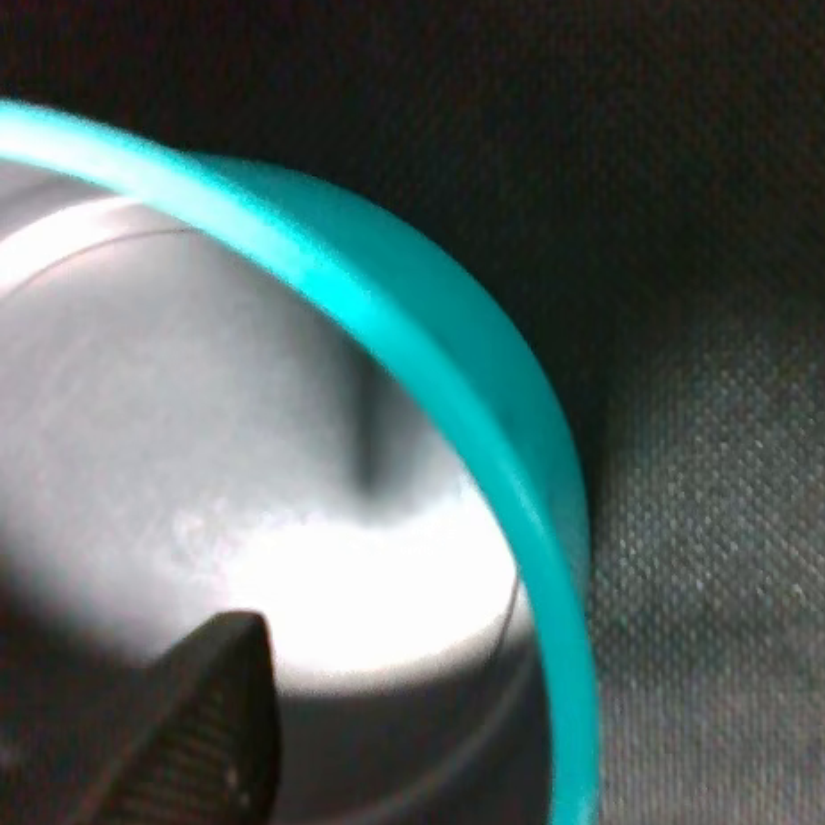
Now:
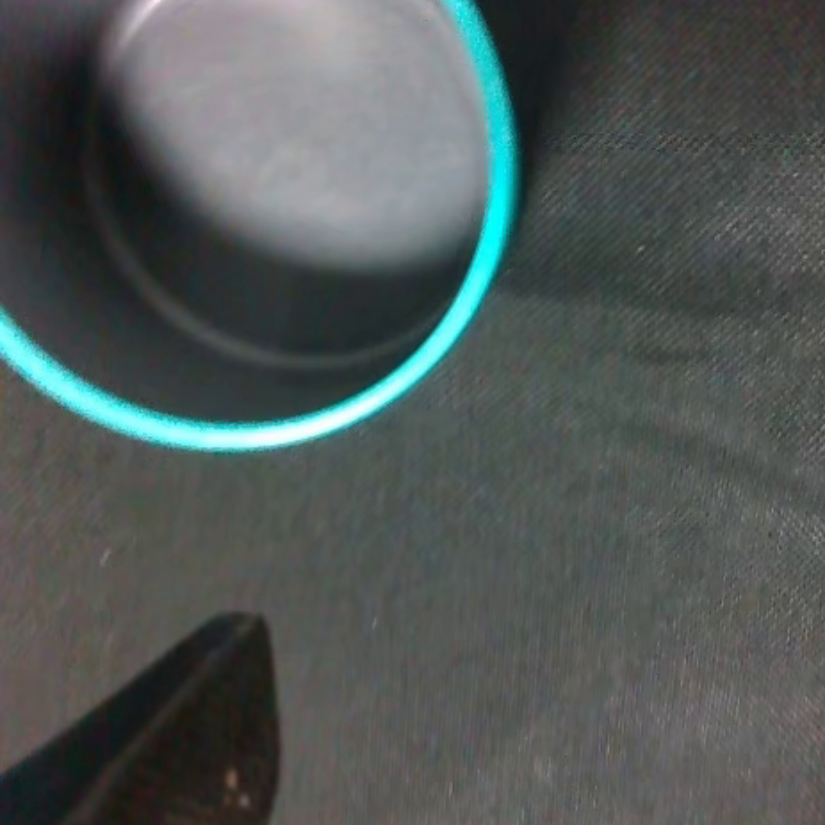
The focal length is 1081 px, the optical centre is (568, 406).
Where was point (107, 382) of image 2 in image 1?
out of view
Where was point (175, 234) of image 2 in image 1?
[36, 674]
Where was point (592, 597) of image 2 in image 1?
out of view
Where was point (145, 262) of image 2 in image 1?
out of view
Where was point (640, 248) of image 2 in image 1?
[794, 591]
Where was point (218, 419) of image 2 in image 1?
out of view
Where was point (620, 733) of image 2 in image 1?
out of view
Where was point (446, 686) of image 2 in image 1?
out of view
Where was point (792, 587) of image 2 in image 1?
out of view
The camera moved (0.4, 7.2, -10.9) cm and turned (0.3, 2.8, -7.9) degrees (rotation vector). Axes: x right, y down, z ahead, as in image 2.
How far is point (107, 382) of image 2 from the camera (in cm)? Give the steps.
Same point in image 1: out of view, so can't triangulate
Depth by eye: about 22.8 cm
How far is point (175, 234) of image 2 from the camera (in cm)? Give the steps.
Same point in image 1: (36, 674)
Lens distortion: small
Without the rotation = (36, 674) rotated by (-0.3, -2.8, 7.9) degrees = (-65, 606)
Disparity in y = 606 - 234 = 372 px
Pixels from centre = 606 - 406 = 200 px
Depth = (focal length * move down - pixels from centre * move ahead) / disparity = (1081 * 7.2 - 200 * (-10.9)) / 372 = (7783.2 - (-2180)) / 372 = 9963.2 / 372 = 26.8 cm
